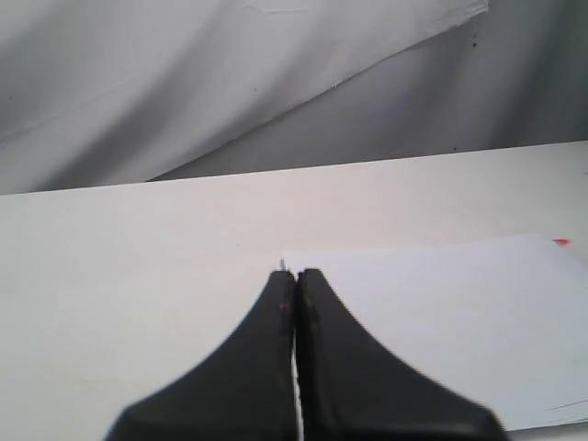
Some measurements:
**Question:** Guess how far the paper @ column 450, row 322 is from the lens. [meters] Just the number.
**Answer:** 0.412

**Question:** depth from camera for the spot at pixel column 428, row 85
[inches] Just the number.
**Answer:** 42.6

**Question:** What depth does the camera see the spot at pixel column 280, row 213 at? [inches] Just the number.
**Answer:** 23.9

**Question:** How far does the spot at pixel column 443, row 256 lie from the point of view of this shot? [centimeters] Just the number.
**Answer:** 50.7

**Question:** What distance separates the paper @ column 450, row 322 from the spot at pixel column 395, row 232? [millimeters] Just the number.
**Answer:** 163

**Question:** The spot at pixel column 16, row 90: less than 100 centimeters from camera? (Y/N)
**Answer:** Y.

